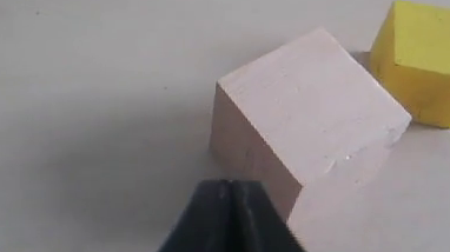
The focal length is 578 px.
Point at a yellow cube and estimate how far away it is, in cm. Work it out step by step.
Pixel: (429, 60)
Edge pixels: (417, 123), (439, 7)
Size in the image = √((439 - 417)² + (123 - 7)²) = 118 px
True size ≈ 8.3 cm
Distance = focal length · true size / size in the image = 578 · 8.3 / 118 = 40.7 cm
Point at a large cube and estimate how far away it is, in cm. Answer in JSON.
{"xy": [309, 122], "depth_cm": 31.9}
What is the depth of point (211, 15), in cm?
46.5
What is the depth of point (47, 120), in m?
0.392
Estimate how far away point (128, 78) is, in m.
0.420
